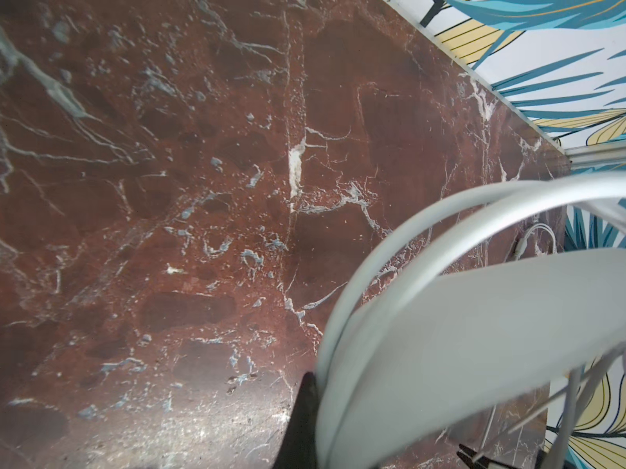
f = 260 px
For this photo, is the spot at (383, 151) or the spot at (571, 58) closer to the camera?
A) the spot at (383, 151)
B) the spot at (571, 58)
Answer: A) the spot at (383, 151)
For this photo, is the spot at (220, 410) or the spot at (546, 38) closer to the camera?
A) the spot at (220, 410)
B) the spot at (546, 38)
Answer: A) the spot at (220, 410)
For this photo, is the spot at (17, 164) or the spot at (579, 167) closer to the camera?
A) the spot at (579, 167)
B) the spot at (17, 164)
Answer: B) the spot at (17, 164)
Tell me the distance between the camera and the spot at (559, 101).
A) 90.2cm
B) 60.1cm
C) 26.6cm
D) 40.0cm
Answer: D) 40.0cm
